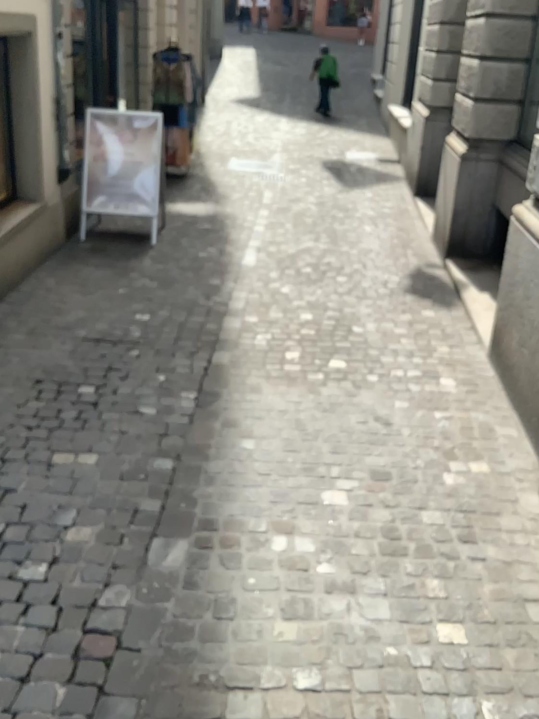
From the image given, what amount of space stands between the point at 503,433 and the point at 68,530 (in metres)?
2.01

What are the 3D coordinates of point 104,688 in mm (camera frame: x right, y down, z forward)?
(-444, 885, 2151)

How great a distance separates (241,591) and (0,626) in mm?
728

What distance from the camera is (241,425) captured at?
11.9 feet

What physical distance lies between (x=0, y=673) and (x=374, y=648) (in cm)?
105

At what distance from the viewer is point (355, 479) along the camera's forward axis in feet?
10.6

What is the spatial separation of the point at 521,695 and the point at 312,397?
6.44 feet

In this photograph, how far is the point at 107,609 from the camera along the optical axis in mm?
2431

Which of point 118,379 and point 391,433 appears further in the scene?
point 118,379

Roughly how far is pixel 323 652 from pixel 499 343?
8.53ft

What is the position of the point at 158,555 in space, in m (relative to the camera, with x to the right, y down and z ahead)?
(-0.38, 0.67, 2.69)

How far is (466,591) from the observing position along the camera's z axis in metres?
2.57

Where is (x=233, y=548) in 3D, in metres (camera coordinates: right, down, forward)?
(-0.12, 0.66, 2.75)

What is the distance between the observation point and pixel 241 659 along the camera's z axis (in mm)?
2258

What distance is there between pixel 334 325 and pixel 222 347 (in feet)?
2.49

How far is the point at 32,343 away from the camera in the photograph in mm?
4420

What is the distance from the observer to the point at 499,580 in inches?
103

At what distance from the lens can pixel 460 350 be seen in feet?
14.9

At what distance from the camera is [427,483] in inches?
126
